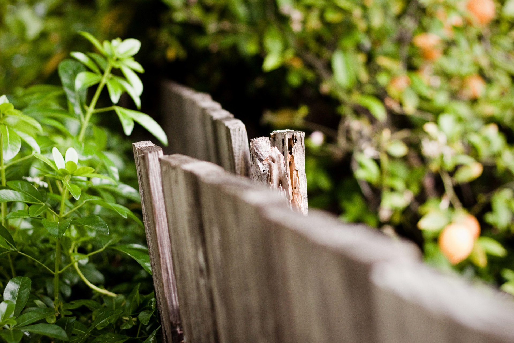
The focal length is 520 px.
> Give an estimate of the overall length of the green leaf near <69, 84>. Report lengths in millimeters.
108
> When you look at this photo, can you tell me which of the two, the green leaf near <69, 84> or the plant stem near <58, 253>, is positioned farther away from the camera that took it?
green leaf
